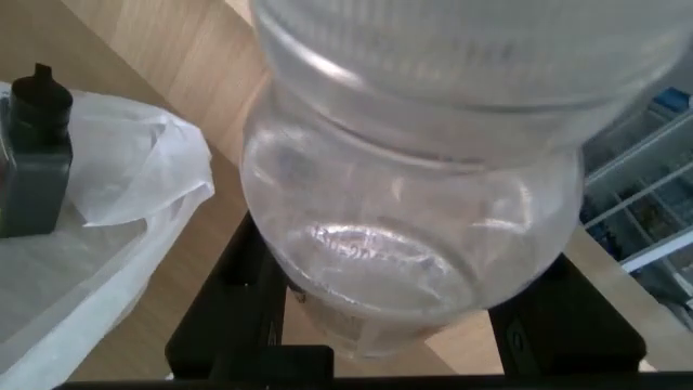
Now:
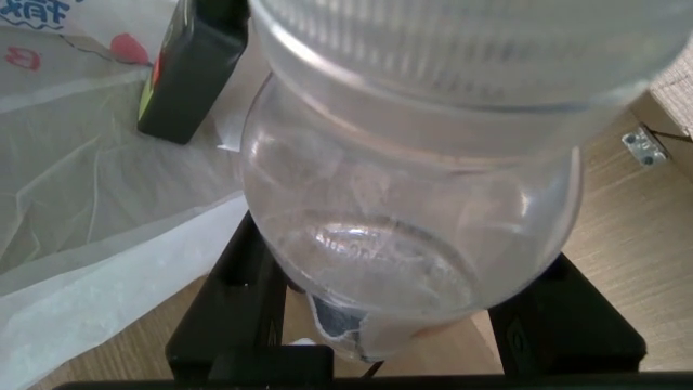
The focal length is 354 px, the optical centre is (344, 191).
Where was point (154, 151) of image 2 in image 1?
[23, 250]
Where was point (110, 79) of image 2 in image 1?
out of view
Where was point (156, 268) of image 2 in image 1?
[51, 361]
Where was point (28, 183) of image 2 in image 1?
out of view
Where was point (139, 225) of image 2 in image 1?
[32, 319]
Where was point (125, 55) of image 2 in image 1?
out of view
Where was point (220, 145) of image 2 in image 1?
[85, 223]
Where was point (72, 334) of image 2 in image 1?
out of view
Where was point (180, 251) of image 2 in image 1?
[67, 343]
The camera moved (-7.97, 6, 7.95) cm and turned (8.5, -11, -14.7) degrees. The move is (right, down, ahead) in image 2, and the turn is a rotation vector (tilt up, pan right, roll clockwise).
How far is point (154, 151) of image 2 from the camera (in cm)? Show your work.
Match in image 1: (23, 250)
Lens distortion: small
With the camera's turn undone = (23, 250) rotated by (-8.5, 11, 14.7) degrees = (115, 226)
Shift in y = 226 - 151 = 75 px
Pixels from centre = 226 - 191 = 35 px
Depth = (focal length * move down - pixels from centre * move ahead) / shift = (354 * 6 - 35 * 7.95) / 75 = (2124 - 278.25) / 75 = 1845.75 / 75 = 24.6 cm
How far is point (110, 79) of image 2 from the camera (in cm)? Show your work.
Match in image 1: out of view, so can't triangulate
Estimated depth ~ 24.5 cm
